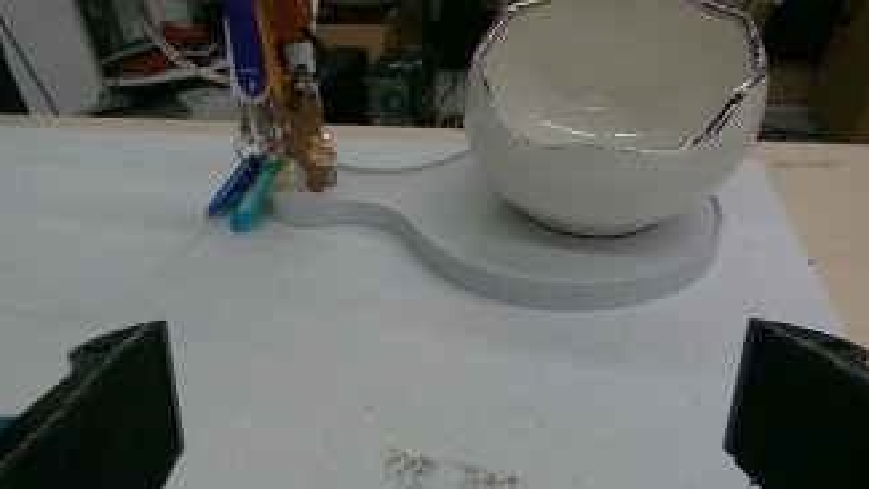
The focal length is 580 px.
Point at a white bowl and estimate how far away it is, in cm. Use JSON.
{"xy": [621, 84], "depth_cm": 31.0}
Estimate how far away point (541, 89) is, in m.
0.31
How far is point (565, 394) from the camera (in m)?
0.23
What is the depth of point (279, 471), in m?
0.21
